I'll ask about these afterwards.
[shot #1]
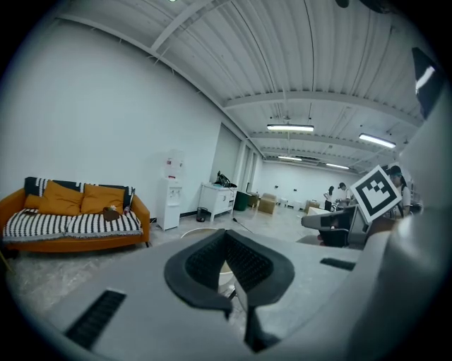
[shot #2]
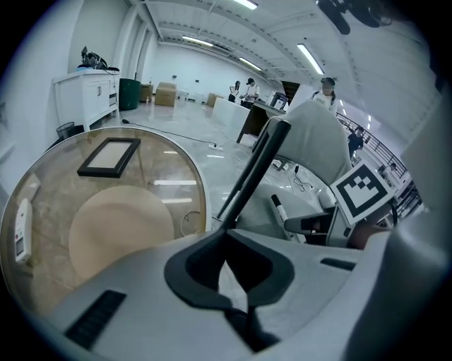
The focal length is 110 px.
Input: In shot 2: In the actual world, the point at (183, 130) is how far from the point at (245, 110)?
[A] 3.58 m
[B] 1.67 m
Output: B
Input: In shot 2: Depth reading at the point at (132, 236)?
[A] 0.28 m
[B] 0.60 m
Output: A
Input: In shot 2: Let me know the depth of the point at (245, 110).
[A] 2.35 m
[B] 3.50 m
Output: A
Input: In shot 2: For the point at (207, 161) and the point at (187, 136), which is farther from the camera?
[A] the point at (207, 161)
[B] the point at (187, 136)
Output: B
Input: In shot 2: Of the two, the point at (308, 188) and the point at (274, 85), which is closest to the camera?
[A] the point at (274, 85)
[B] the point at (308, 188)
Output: B
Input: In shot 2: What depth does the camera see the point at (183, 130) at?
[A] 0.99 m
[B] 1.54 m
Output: B
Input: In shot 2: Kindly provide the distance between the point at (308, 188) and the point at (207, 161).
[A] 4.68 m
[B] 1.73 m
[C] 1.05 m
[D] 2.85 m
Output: B
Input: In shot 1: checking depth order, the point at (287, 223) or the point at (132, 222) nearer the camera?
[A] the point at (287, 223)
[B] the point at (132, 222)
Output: B
